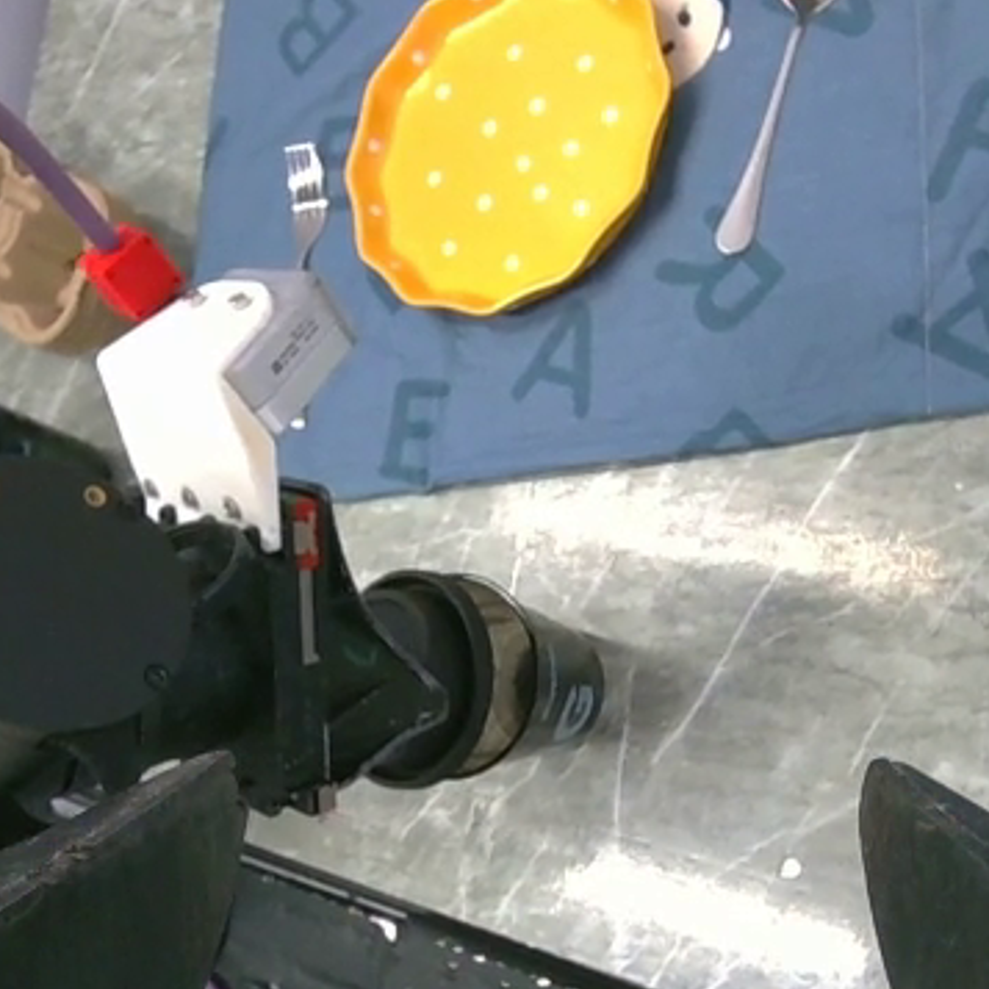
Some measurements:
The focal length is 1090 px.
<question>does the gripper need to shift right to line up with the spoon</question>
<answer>yes</answer>
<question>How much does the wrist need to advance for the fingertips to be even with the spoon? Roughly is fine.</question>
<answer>0.41 meters or so.</answer>
